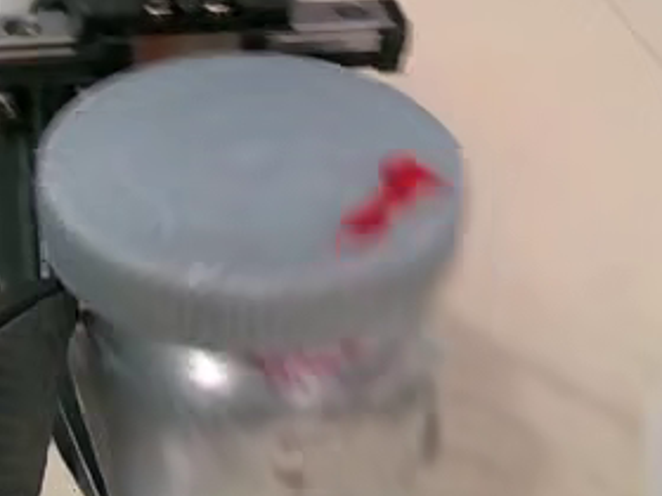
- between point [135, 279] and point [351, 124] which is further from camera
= point [351, 124]
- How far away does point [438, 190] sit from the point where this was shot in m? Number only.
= 0.097
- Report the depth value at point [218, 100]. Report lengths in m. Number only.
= 0.110
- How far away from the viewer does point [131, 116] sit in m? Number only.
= 0.106
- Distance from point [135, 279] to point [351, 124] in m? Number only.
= 0.034
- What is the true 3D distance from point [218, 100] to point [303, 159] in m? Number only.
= 0.017
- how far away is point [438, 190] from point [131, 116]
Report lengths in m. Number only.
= 0.036
